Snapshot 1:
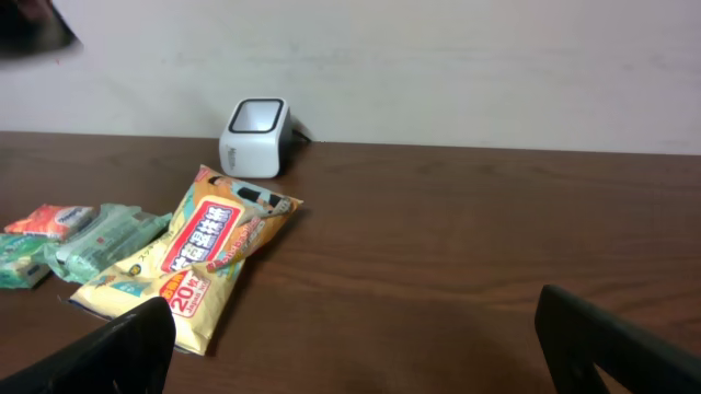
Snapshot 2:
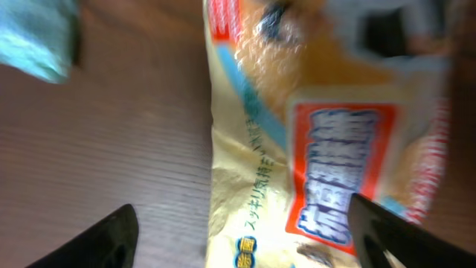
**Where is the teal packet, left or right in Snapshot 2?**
left

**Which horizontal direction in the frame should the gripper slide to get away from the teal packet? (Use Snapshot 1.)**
right

